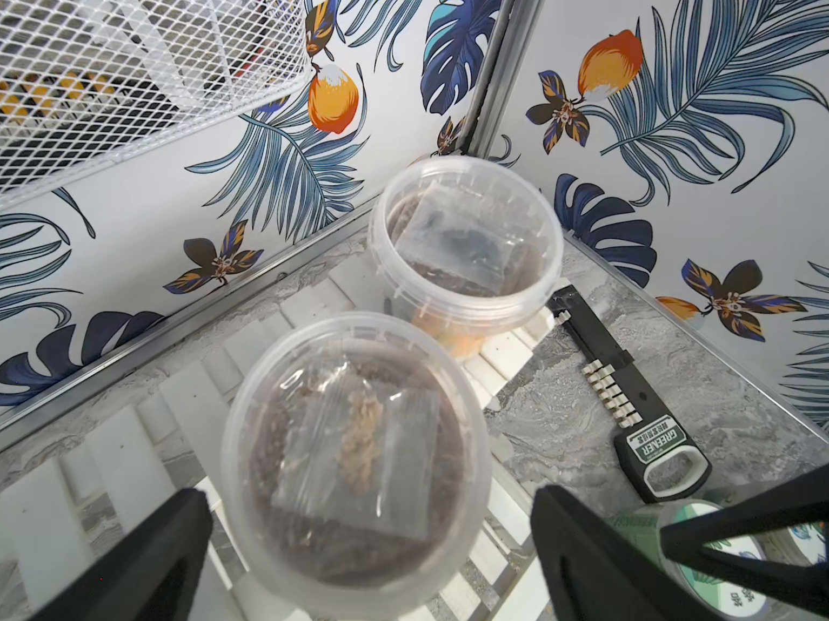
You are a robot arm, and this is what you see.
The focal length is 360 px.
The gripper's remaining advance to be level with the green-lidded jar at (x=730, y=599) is 3.9 in.
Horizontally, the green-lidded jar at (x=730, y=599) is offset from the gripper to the right.
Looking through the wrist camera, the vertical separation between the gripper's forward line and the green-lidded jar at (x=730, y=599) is 9.8 in down.
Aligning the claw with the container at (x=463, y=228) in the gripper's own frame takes 1.3 in right and 2.0 in up.
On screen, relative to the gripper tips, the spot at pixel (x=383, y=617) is lower.
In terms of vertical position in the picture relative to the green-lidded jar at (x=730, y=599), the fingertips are further up.
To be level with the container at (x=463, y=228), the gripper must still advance 2.7 in.
